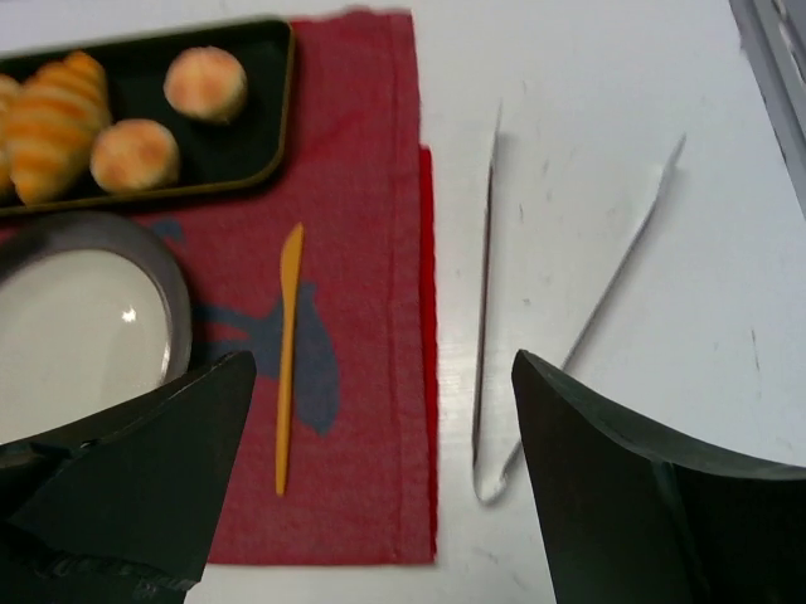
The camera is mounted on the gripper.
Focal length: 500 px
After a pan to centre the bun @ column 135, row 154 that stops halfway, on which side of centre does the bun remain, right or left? left
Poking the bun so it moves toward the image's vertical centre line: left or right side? left
